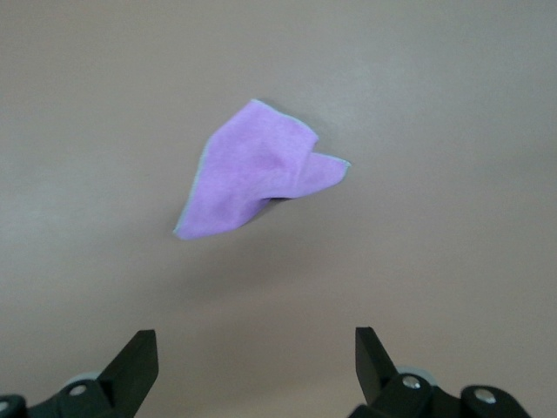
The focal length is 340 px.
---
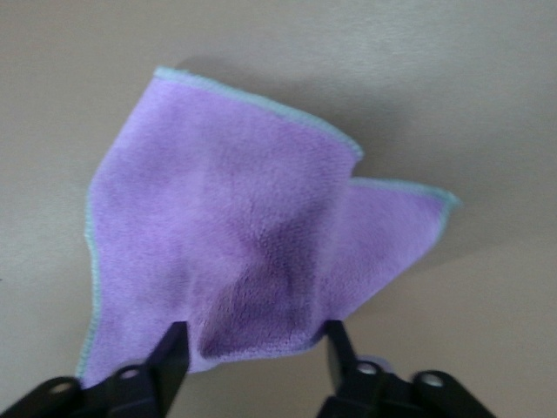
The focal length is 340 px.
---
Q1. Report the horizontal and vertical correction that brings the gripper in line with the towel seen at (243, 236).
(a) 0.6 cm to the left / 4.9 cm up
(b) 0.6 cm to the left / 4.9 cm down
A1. (a) 0.6 cm to the left / 4.9 cm up

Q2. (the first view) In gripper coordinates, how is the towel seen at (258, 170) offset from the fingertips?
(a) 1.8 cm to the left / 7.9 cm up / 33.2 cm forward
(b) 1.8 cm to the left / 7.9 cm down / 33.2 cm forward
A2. (a) 1.8 cm to the left / 7.9 cm up / 33.2 cm forward

